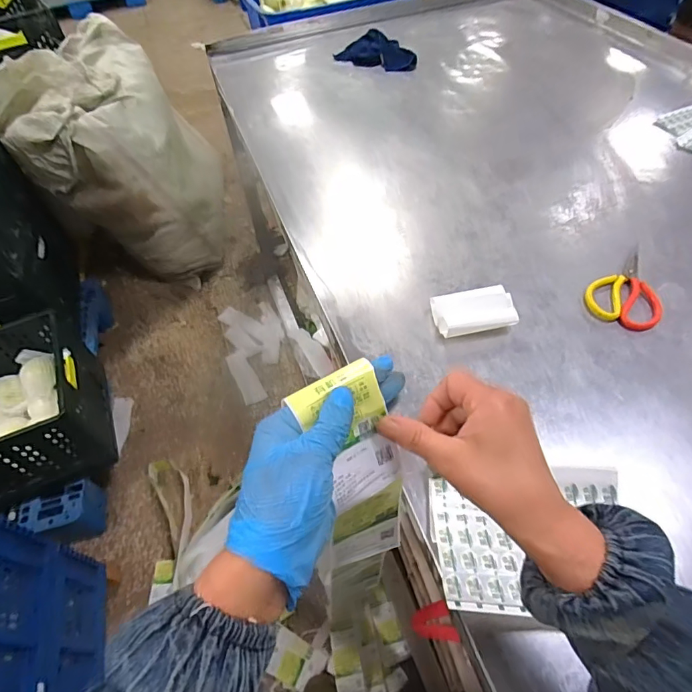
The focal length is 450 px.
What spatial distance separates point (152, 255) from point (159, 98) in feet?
1.878

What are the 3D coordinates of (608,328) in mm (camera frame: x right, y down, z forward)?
(384, -25, 663)

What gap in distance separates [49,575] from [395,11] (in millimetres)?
1736

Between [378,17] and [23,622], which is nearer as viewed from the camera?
[23,622]

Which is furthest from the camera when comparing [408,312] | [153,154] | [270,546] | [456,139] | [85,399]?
[153,154]

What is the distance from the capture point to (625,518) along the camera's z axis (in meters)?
0.294

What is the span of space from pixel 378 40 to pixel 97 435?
4.242 ft

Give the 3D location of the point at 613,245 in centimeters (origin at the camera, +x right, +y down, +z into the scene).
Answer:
(45.6, -17.1, 77.1)

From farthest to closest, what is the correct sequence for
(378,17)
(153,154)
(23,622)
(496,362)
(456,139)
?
(153,154) → (378,17) → (456,139) → (23,622) → (496,362)

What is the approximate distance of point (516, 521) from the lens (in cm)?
27.6

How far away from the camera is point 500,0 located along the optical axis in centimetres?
156.7

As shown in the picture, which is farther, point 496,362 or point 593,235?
point 593,235

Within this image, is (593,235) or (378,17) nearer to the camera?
(593,235)

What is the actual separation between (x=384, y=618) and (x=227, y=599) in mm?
1007

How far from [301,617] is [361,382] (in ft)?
3.370

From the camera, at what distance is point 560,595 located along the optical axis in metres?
0.270

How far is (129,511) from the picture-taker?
1263 millimetres

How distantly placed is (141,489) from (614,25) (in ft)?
6.507

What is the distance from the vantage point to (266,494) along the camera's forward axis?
9.78 inches

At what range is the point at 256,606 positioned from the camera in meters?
0.239

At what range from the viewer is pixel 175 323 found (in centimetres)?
168.6

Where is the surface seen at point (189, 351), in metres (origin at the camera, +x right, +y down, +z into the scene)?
(-0.564, 0.018, 1.625)

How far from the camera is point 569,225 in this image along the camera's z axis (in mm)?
813
